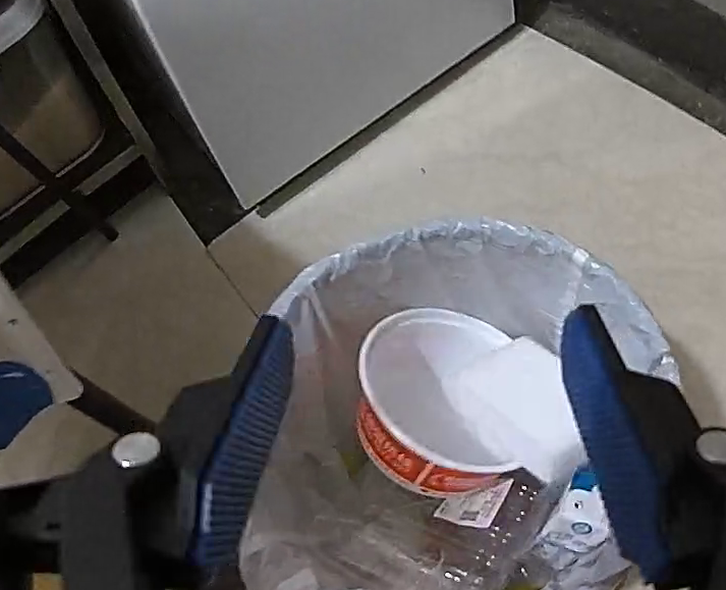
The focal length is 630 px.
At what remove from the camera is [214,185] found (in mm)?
870

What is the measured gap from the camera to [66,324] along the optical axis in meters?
0.807

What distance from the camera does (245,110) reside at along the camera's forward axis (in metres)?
0.695

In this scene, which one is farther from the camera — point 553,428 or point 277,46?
point 277,46

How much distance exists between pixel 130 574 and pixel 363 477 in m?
0.410

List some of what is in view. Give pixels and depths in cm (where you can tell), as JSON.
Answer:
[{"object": "clear plastic bottle", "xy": [427, 550]}, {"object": "red-and-white paper bowl", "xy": [427, 408], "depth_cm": 43.5}, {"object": "white sheet", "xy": [523, 397], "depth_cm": 41.5}]

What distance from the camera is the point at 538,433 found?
0.396m

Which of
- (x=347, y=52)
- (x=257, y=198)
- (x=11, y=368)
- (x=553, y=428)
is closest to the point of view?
(x=11, y=368)

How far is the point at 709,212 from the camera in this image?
0.660 meters

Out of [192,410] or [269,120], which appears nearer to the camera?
[192,410]

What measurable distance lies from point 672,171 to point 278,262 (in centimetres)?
50.5

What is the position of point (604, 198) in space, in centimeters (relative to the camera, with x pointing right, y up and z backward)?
(29.0, 11.1, -71.0)

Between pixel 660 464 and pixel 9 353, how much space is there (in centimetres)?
28.8

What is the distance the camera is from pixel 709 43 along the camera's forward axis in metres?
0.700

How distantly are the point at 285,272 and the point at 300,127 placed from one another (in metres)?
0.181

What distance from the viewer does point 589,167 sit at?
73.6 centimetres

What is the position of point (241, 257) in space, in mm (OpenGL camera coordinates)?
(-155, 45, -796)

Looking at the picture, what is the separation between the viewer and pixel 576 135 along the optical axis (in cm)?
76.8
